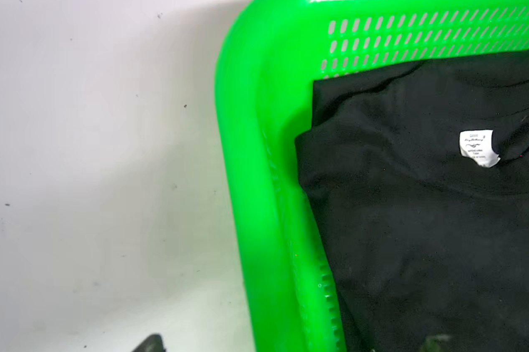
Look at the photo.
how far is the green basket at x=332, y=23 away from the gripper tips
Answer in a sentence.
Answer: The gap from the gripper tips to the green basket at x=332, y=23 is around 14.9 centimetres.
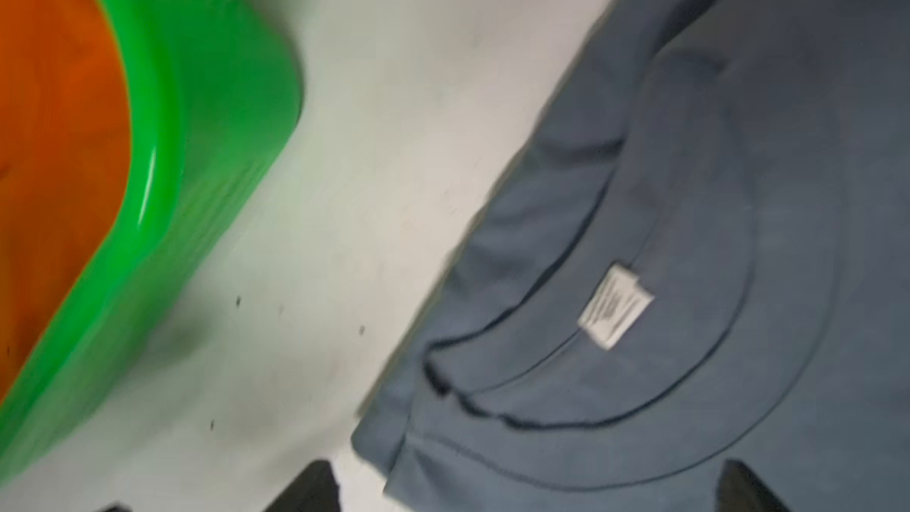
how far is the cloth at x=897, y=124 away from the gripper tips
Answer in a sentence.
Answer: The gap from the gripper tips to the cloth at x=897, y=124 is around 14.6 centimetres.
